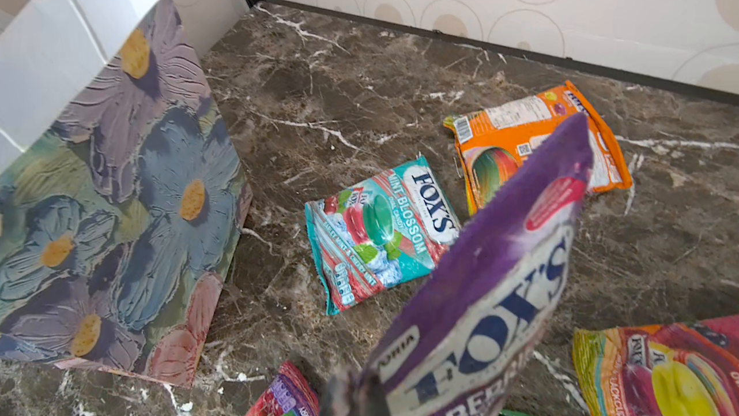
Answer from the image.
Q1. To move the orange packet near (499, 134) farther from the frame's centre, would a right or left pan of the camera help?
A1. left

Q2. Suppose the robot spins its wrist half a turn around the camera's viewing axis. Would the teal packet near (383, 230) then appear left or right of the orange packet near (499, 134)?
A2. right

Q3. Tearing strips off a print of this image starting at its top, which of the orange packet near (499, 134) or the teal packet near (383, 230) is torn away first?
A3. the orange packet

